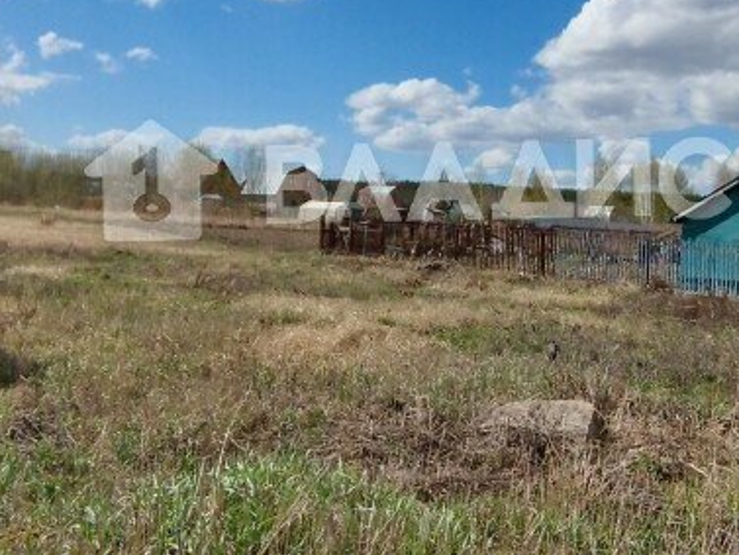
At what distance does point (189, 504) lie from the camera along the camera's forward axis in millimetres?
3529

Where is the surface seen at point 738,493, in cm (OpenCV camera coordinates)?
(171, 100, 427)

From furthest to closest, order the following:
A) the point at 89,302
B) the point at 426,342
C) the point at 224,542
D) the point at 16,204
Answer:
the point at 16,204 → the point at 89,302 → the point at 426,342 → the point at 224,542

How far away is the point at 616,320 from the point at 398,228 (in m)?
14.7

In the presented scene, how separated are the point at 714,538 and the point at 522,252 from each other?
19.6 meters

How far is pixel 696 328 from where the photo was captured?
491 inches

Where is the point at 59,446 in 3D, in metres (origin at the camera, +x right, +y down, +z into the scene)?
(-1.67, 0.91, 5.15)

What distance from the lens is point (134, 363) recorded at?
7574mm

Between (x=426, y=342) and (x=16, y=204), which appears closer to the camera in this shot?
(x=426, y=342)

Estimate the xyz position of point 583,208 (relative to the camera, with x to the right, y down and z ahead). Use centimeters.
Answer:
(1041, -333, 4494)

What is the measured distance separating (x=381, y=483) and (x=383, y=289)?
42.5 ft

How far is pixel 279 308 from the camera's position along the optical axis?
1252cm

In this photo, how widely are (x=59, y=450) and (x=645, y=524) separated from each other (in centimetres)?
301

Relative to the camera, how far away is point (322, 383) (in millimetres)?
6971

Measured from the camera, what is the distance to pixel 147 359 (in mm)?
7834

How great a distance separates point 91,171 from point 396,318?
4539 cm

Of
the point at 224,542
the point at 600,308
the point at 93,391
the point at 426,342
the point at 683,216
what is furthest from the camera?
the point at 683,216

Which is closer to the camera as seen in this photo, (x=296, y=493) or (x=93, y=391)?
(x=296, y=493)

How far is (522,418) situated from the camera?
5.47 m

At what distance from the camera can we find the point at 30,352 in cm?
810

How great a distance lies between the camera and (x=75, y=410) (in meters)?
5.84

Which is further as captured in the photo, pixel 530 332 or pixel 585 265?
pixel 585 265

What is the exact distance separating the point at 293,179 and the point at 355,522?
51212 mm
